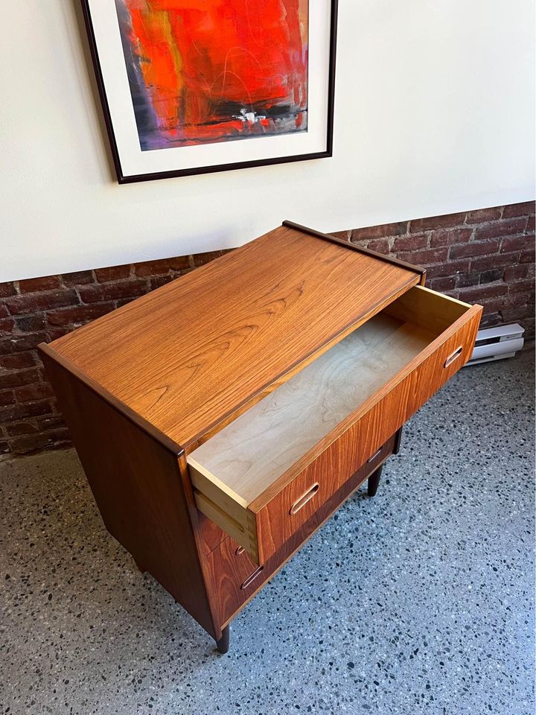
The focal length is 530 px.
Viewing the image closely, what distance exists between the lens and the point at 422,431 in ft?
6.06

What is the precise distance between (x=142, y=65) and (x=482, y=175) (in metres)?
1.12

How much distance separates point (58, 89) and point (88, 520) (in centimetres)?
117

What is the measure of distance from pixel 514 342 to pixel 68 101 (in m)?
1.74

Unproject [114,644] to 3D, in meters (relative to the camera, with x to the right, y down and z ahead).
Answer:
(-0.38, 0.71, 1.33)

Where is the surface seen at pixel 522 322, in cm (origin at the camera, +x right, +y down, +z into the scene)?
(104, -14, 217)

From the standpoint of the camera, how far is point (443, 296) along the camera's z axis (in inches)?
48.1

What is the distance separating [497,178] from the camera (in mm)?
1762

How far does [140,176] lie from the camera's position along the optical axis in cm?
134

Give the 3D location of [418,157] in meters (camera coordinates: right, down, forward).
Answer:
(0.46, -0.61, 1.62)

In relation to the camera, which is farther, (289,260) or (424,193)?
(424,193)

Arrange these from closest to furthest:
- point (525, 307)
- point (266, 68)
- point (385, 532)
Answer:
1. point (266, 68)
2. point (385, 532)
3. point (525, 307)

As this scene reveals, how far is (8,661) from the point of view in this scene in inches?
51.5

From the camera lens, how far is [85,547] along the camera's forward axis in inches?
60.7

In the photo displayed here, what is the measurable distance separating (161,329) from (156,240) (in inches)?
18.9

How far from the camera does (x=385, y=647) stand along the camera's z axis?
132 cm

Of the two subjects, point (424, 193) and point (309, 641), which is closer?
point (309, 641)

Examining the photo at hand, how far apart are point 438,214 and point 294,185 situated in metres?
0.54

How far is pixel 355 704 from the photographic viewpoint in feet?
4.02

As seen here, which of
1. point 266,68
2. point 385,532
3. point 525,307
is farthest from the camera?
point 525,307

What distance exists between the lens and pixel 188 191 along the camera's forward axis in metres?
1.43

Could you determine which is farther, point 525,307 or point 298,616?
point 525,307

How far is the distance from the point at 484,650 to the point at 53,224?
151 cm
